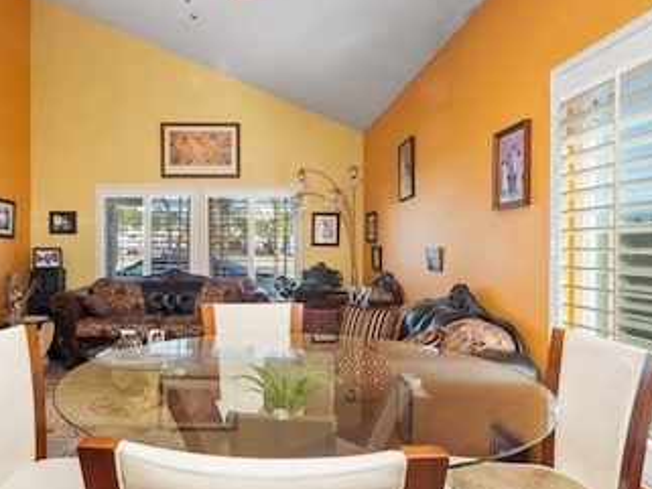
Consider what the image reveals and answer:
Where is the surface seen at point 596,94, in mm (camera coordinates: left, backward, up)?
(-1009, -2226, 567)

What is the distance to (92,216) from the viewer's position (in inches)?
250

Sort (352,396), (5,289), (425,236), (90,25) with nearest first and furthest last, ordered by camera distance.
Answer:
1. (352,396)
2. (425,236)
3. (5,289)
4. (90,25)

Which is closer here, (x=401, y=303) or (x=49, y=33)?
(x=401, y=303)

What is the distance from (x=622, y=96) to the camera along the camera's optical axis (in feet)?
6.69

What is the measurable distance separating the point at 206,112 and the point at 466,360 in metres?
5.08

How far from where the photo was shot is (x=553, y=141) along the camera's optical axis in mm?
2496

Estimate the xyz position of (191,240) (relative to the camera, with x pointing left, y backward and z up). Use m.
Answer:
(1.64, -6.62, 0.05)

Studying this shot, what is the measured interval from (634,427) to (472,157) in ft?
7.18

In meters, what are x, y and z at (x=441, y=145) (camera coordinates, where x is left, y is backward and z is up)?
(-0.79, -3.99, 0.69)

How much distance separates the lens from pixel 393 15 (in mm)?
3632

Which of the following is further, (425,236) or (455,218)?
(425,236)

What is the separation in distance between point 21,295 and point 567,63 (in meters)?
5.24

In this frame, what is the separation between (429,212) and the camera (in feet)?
14.2

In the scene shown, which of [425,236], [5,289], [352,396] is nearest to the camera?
[352,396]

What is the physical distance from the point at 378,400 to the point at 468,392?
1.00ft

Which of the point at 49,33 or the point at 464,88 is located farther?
the point at 49,33

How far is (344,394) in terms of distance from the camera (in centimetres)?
198

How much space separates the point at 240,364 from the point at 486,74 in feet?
6.90

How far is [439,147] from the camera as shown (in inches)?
159

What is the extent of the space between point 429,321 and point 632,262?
1.32 meters

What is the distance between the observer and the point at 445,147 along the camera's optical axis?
3.91 meters

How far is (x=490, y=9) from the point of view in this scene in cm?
313
